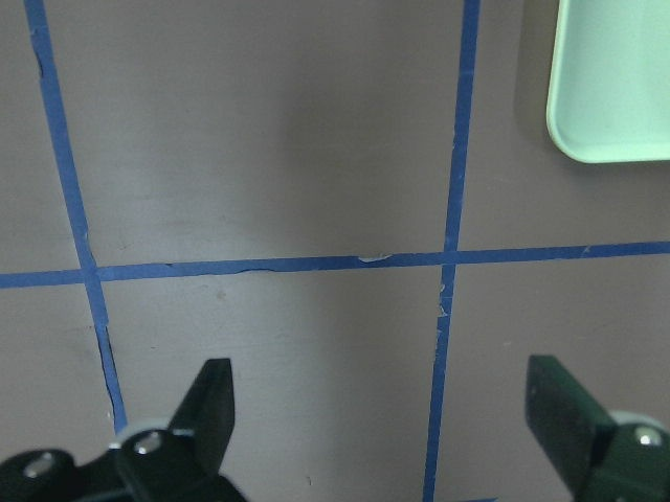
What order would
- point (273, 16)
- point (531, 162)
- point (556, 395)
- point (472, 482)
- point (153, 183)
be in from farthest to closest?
point (472, 482)
point (531, 162)
point (153, 183)
point (273, 16)
point (556, 395)

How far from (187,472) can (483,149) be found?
27.8cm

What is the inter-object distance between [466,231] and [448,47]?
0.12 metres

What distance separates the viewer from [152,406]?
358 millimetres

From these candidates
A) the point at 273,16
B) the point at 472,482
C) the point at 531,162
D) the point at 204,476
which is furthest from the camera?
the point at 472,482

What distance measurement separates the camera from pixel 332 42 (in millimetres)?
283

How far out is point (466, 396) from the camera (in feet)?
1.27

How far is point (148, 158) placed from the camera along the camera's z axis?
11.65 inches

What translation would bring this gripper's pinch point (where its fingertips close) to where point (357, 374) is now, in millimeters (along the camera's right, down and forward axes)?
(-1, 56, 208)

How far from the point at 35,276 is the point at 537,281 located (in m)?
0.34

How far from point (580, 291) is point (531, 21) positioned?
193 mm

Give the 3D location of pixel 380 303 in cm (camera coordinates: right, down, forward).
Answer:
(2.6, 3.9, 34.8)

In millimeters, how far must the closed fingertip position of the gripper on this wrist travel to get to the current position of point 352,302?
186

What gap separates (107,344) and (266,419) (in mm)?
127

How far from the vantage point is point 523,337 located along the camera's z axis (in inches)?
14.66

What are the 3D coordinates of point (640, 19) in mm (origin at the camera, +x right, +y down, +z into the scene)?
(181, -141, 297)

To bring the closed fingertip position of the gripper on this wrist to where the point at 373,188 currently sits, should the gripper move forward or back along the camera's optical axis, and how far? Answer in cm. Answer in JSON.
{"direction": "forward", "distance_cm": 15.8}

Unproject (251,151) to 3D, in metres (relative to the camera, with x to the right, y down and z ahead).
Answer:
(-0.056, -0.060, 0.301)

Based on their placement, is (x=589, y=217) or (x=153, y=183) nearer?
(x=153, y=183)

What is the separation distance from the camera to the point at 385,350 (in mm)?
362

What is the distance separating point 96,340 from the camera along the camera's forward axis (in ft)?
1.10

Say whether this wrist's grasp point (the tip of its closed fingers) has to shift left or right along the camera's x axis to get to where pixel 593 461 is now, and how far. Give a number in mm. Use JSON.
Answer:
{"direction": "right", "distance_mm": 42}

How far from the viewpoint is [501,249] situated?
1.128 feet

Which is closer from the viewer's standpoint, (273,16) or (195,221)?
(273,16)

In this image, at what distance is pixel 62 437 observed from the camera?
0.36 metres

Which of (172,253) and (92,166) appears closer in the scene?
(92,166)
